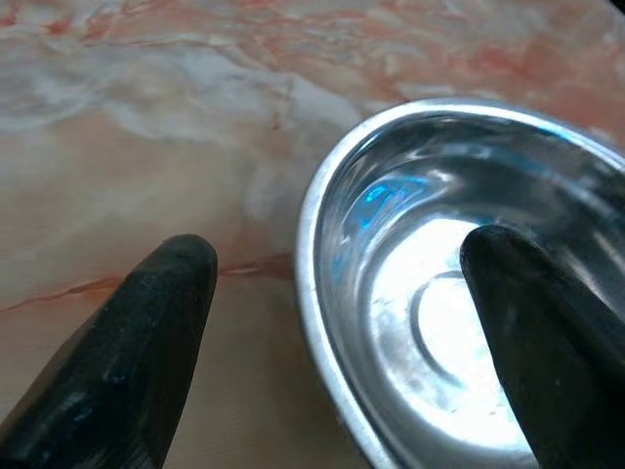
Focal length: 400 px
The point at 545,340 is how far from the point at 447,428, in millimeters? Answer in JSON.
Answer:
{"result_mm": 78}
Find the distance between the point at 437,105 and the camera. Give it in millimeters. Answer in JSON.
Answer:
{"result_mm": 138}
Which is closest to the camera between the point at 312,308 and the point at 447,428? Answer in JSON.
Answer:
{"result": "point at 312,308"}
What's the camera's distance to the point at 180,311, in millimeters? Answer in JSON.
Answer:
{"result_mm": 73}
How far into the scene is the point at 342,160, counting from the camera, in millimeters? Answer in JSON.
Answer:
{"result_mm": 127}
How much is the distance from the point at 342,160 to the point at 312,308, in millimeters? Answer in JSON.
Answer:
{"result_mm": 55}
